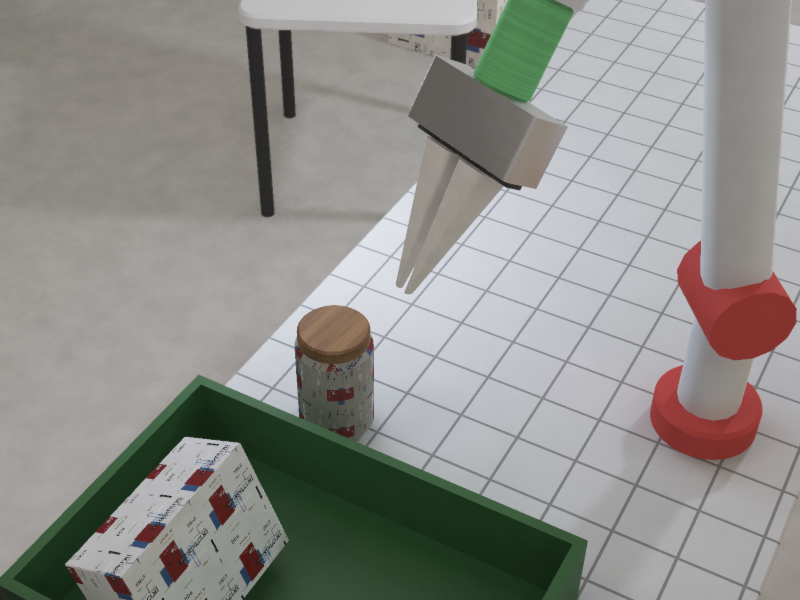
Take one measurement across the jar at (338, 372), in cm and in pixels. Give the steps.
Actual size: about 7.0 cm
Endpoints: (296, 372), (373, 372)
Apparent size = 373 - 296 = 77 px
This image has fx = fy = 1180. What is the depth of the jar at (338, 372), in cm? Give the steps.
Depth = focal length * actual size / apparent size = 1180 * 7.0 / 77 = 107.3 cm
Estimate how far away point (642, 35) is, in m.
1.720
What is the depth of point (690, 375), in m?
1.080
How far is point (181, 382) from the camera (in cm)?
207.8
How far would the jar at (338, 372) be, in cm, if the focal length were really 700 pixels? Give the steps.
Depth = focal length * actual size / apparent size = 700 * 7.0 / 77 = 63.6 cm
